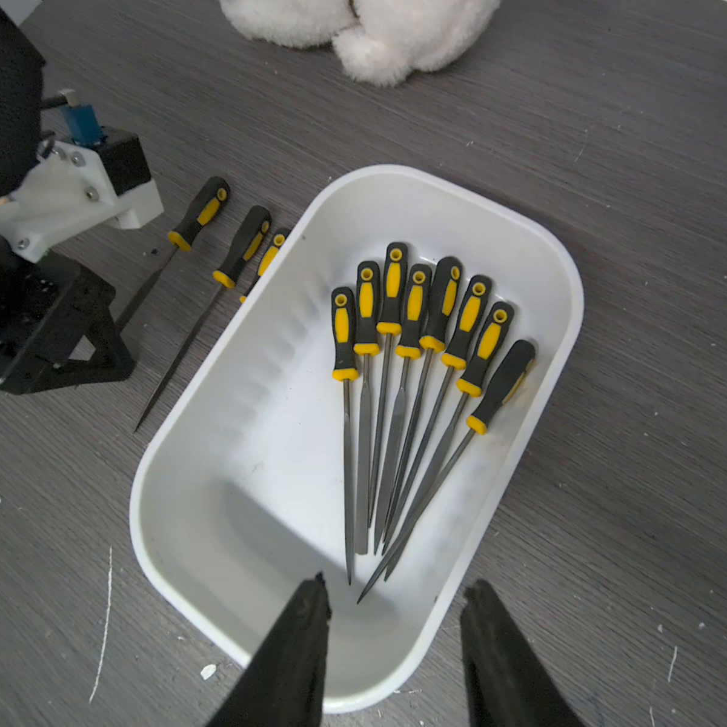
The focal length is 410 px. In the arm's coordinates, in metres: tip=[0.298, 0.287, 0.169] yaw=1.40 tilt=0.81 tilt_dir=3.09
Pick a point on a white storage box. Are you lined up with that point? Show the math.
White storage box: at (235, 516)
Going straight down, the gripper lands at: (435, 551)
Offset right in the image ~ -0.124 m
Offset up in the image ~ 0.018 m
Image right, in the arm's axes = (cos(yaw), sin(yaw)) = (cos(1.40), sin(1.40)) = (0.170, 0.985)
Image up, in the arm's axes = (-sin(yaw), cos(yaw)) = (-0.985, 0.170)
Move = offset right * image right + offset up * image up = -0.124 * (0.170, 0.985) + 0.018 * (-0.985, 0.170) = (-0.039, -0.119) m
Target = tip + move = (0.298, 0.287) + (-0.039, -0.119) = (0.259, 0.168) m
Distance to move = sqrt((-0.039)**2 + (-0.119)**2) = 0.125 m
Lined up (within 0.02 m)? 0.125 >= 0.02, so no
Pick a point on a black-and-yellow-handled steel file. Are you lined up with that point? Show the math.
Black-and-yellow-handled steel file: at (517, 361)
Going straight down, the gripper lands at: (435, 551)
Offset right in the image ~ 0.053 m
Offset up in the image ~ 0.101 m
Image right, in the arm's axes = (cos(yaw), sin(yaw)) = (cos(1.40), sin(1.40)) = (0.170, 0.985)
Image up, in the arm's axes = (-sin(yaw), cos(yaw)) = (-0.985, 0.170)
Move = offset right * image right + offset up * image up = 0.053 * (0.170, 0.985) + 0.101 * (-0.985, 0.170) = (-0.090, 0.069) m
Target = tip + move = (0.298, 0.287) + (-0.090, 0.069) = (0.208, 0.356) m
Distance to move = sqrt((-0.090)**2 + 0.069**2) = 0.113 m
Lined up (within 0.02 m)? 0.113 >= 0.02, so no
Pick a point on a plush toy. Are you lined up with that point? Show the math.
Plush toy: at (392, 39)
Going straight down, the gripper lands at: (435, 551)
Offset right in the image ~ -0.020 m
Offset up in the image ~ 0.324 m
Image right, in the arm's axes = (cos(yaw), sin(yaw)) = (cos(1.40), sin(1.40)) = (0.170, 0.985)
Image up, in the arm's axes = (-sin(yaw), cos(yaw)) = (-0.985, 0.170)
Move = offset right * image right + offset up * image up = -0.020 * (0.170, 0.985) + 0.324 * (-0.985, 0.170) = (-0.323, 0.035) m
Target = tip + move = (0.298, 0.287) + (-0.323, 0.035) = (-0.025, 0.322) m
Distance to move = sqrt((-0.323)**2 + 0.035**2) = 0.325 m
Lined up (within 0.02 m)? 0.325 >= 0.02, so no
